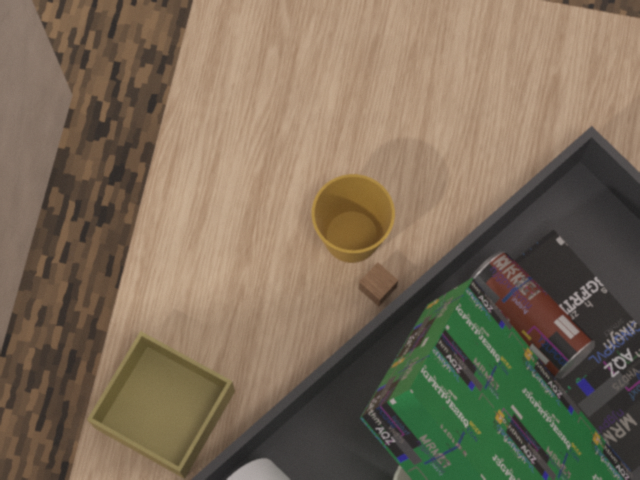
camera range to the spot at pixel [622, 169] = 4.9ft
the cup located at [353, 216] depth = 5.1ft
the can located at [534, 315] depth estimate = 4.7ft
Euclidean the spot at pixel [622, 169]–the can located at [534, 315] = 0.6ft
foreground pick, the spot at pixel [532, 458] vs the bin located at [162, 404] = The spot at pixel [532, 458]
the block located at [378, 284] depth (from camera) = 4.9ft
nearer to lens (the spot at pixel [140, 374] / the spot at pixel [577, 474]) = The spot at pixel [577, 474]
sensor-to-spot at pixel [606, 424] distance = 4.7ft
